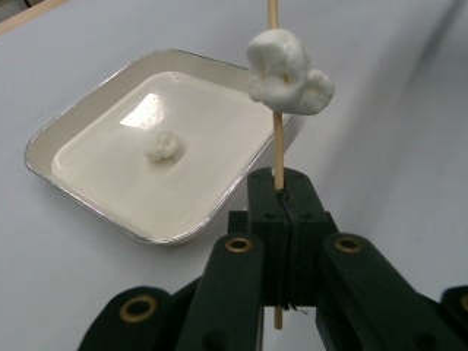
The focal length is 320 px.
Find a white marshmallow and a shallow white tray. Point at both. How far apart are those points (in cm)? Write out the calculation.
White marshmallow: pixel (164, 148), depth ≈ 20.8 cm
Shallow white tray: pixel (177, 92), depth ≈ 26.3 cm
Difference in the image plane ≈ 5.1 cm
Depth difference = 26.3 − 20.8 = 5.5 cm
Straight-line distance = √(difference in the image plane² + depth difference²) = √(5.1² + 5.5²) = 7.5 cm
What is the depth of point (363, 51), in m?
0.278
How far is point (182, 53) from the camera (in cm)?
27.1
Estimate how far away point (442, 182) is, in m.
0.188
